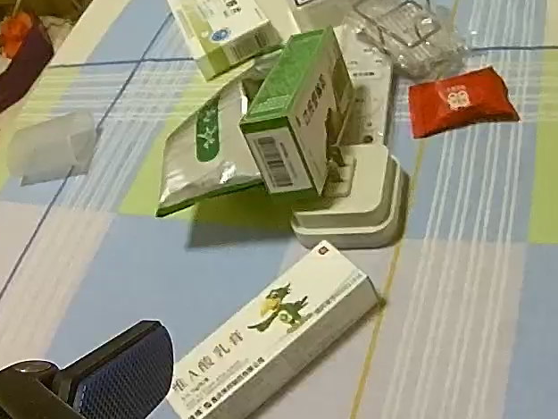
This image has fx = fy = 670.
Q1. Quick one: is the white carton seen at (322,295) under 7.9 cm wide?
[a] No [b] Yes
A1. b

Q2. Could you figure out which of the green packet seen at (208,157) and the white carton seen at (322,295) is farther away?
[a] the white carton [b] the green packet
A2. b

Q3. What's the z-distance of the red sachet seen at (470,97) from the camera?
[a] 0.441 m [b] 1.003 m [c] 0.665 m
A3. a

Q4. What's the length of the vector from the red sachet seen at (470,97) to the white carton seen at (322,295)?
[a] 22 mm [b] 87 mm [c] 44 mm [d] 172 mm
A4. d

